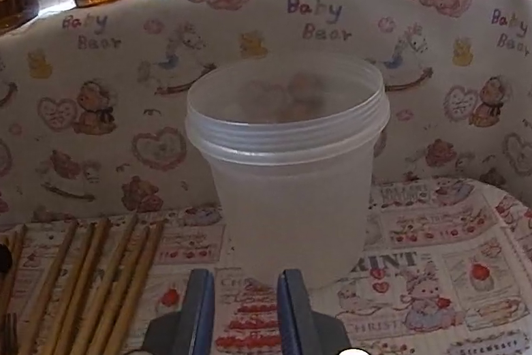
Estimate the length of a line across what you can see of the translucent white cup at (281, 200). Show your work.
Real size ≈ 12.7 cm
Opposite edges: (276, 281), (292, 53)
Size in the image = √((292 − 276)² + (281 − 53)²) = 229 px
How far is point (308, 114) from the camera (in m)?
0.243
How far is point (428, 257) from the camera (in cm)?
22.1
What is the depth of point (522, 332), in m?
0.162
